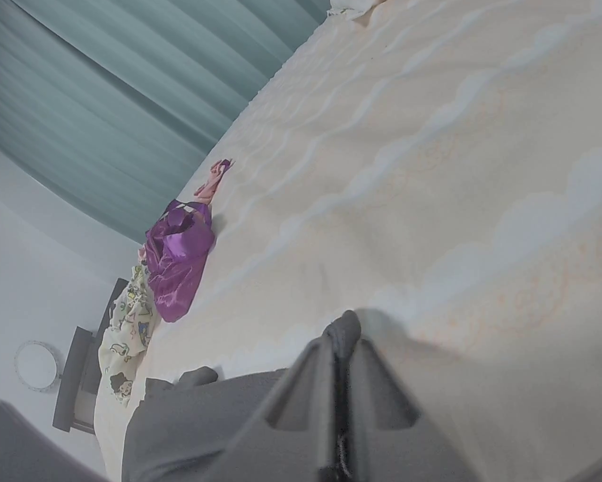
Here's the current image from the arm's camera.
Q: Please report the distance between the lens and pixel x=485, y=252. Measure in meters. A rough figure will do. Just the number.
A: 0.07
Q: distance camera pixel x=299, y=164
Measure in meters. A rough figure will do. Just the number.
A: 0.21
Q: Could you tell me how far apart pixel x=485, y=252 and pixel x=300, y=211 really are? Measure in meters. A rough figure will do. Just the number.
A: 0.13
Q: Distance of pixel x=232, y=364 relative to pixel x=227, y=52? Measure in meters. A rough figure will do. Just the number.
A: 1.52
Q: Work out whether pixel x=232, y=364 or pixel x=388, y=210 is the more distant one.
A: pixel x=232, y=364
